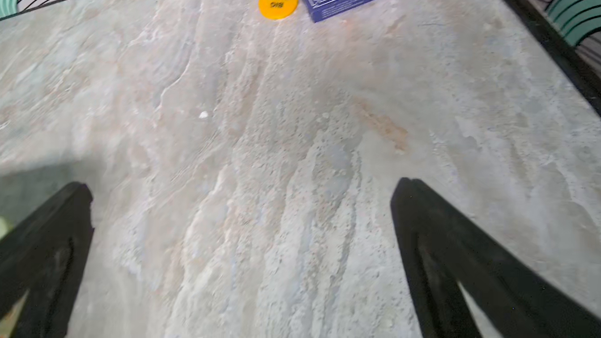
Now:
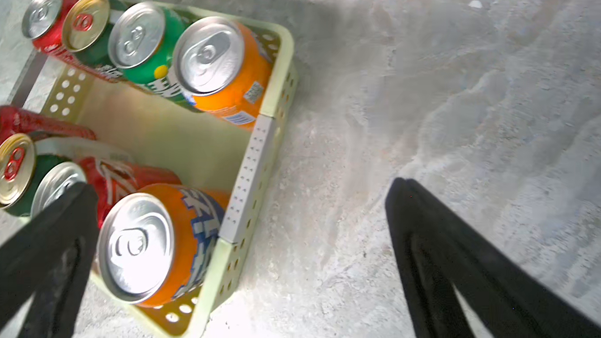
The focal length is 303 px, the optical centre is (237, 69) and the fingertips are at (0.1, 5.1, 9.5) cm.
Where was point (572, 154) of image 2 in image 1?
[287, 215]
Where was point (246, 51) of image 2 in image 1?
out of view
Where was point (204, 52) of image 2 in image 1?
out of view
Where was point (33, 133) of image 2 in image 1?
out of view
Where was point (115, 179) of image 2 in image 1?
out of view
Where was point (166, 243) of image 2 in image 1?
out of view
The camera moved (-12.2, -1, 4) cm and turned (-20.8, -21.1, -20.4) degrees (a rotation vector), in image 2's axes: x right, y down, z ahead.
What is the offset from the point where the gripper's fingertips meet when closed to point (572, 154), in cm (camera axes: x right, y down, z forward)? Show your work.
In image 1: (287, 215)
Lens distortion: small
Corrected for the turn = (287, 215) rotated by (20.8, 21.1, 20.4) degrees = (363, 132)
Disparity in x = 363 - 572 = -209 px
Pixels from centre = 363 - 237 = 126 px
Depth = (focal length × move right - pixels from centre × move ahead) / disparity = (303 × (-12.2) - 126 × 4) / (-209) = (-3696.6 - 504) / (-209) = -4200.6 / (-209) = 20.1 cm
Right of the camera ≈ 22.4 cm
Down from the camera ≈ 5.3 cm
Offset = (right, down, depth) - fingertips = (22.4, 5.3, 20.1) - (0.1, 5.1, 9.5) = (22.3, 0.2, 10.6) cm
Between the fingers? no
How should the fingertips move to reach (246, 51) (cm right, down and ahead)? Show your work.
In image 1: out of view, so can't triangulate
Estimated depth ≈ 20.3 cm
Right of the camera = (x - centre x) × depth / focal length = (246 - 237) × 20.3 / 303 = 0.6 cm
Down from the camera = (y - centre y) × depth / focal length = (51 - 69) × 20.3 / 303 = -1.2 cm
Offset = (right, down, depth) - fingertips = (0.6, -1.2, 20.3) - (0.1, 5.1, 9.5) = (0.5, -6.3, 10.8) cm
Between the fingers? no
